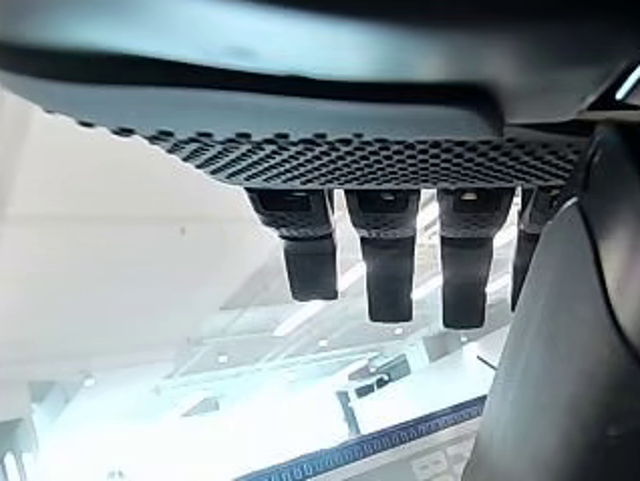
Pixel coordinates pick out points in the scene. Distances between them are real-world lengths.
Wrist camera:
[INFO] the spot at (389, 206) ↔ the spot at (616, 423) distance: 3.2in.
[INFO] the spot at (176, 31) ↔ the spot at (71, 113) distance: 0.8in.
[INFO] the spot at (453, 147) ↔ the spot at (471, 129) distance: 0.5in.
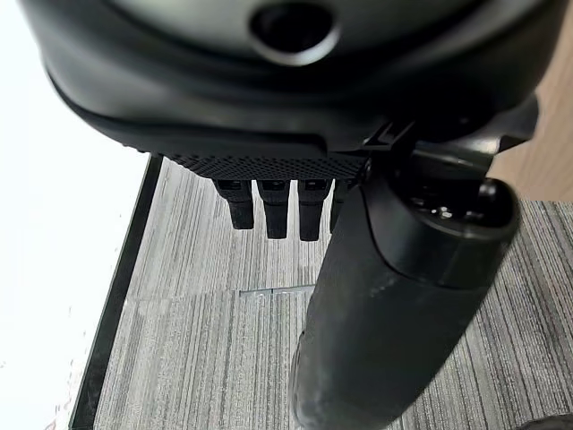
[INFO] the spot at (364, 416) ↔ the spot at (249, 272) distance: 18.6in.
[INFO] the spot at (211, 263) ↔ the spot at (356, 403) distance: 20.8in.
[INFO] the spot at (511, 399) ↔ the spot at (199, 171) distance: 18.1in.
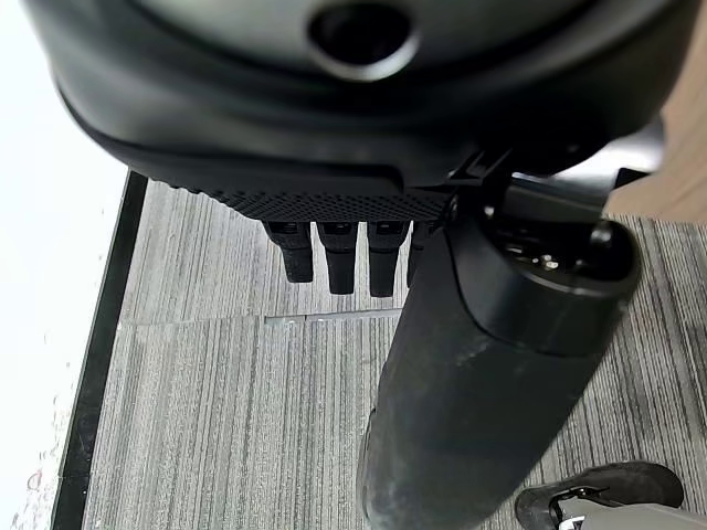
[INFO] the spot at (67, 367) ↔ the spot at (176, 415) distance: 7.0in.
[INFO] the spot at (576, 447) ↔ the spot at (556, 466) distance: 1.3in.
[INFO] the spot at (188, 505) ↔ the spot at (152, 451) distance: 3.6in.
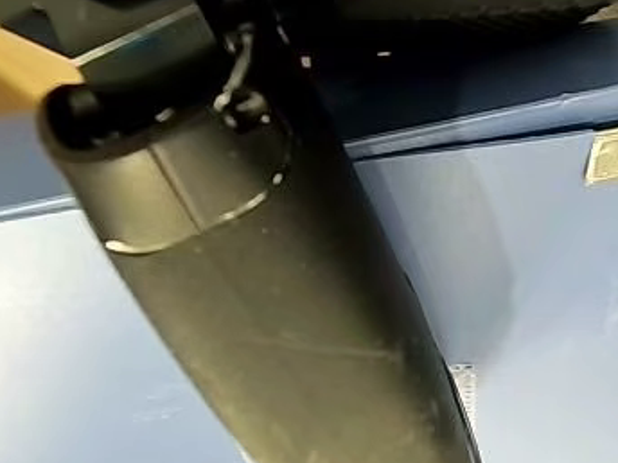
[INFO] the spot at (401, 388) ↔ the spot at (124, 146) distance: 1.7in.
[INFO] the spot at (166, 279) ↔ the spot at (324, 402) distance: 1.0in.
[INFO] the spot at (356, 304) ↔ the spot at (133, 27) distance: 1.3in.
